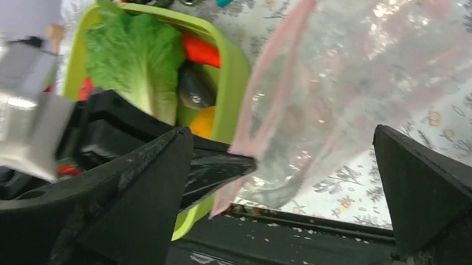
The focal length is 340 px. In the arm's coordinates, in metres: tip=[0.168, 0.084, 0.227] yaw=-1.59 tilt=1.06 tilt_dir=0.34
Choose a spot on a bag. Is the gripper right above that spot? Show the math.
Bag: at (371, 51)
Spot straight below the gripper: (404, 125)
Gap right in the picture ≈ -0.033 m
Gap up in the picture ≈ 0.079 m
Picture right, in the arm's axes = (cos(yaw), sin(yaw)) = (cos(-1.59), sin(-1.59)) = (-0.019, -1.000)
Picture up, in the arm's axes = (-sin(yaw), cos(yaw)) = (1.000, -0.019)
Move = gap right · picture right + gap up · picture up = -0.033 · (-0.019, -1.000) + 0.079 · (1.000, -0.019) = (0.080, 0.031) m
New position = tip + move = (0.168, 0.084) + (0.080, 0.031) = (0.248, 0.115) m
Distance to move = √(0.080² + 0.031²) = 0.086 m
Lined up (within 0.02 m)? 0.086 ≥ 0.02, so no
